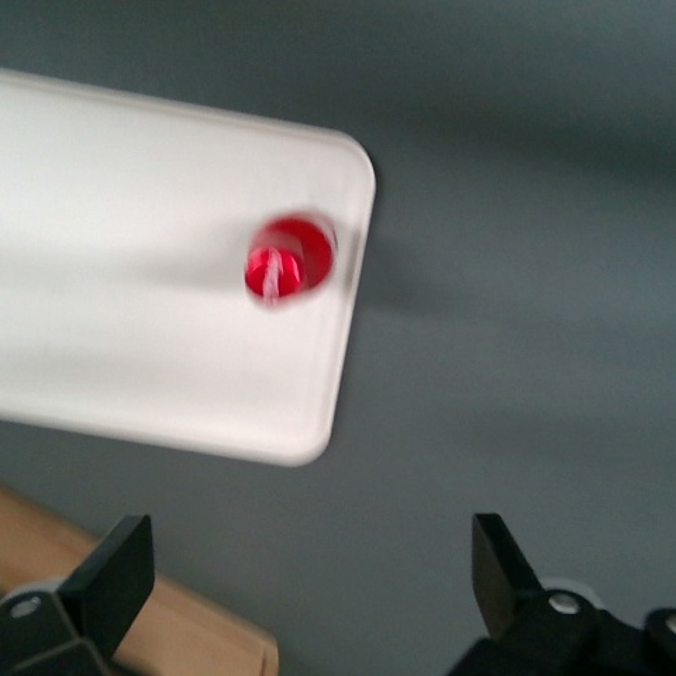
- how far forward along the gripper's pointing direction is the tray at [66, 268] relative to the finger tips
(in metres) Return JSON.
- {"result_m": 0.288}
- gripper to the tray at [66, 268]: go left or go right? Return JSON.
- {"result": "left"}
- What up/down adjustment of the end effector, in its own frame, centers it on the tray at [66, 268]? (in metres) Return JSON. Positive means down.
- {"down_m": -0.073}
